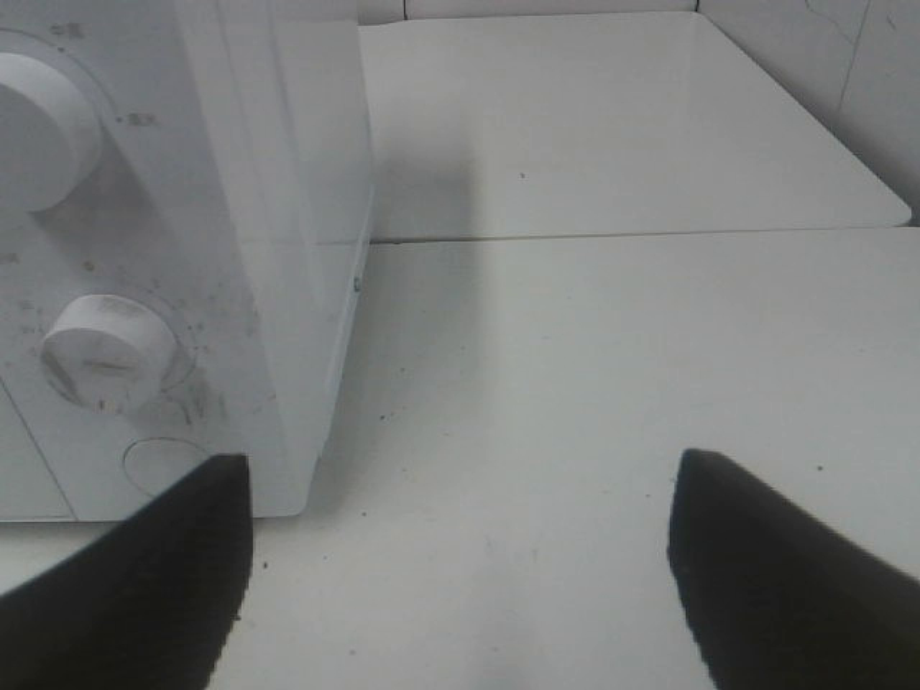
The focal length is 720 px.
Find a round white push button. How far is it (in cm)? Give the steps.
Location: (49, 122)
Edges: (51, 68), (51, 206)
Size in the image = 206 - 68 = 138 px
Real size ≈ 3.5 cm
Distance from the camera = focal length × real size / size in the image = 720 × 3.5 / 138 = 18.3 cm
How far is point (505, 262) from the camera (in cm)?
50.1
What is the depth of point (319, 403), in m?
0.32
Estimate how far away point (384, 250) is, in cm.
51.6
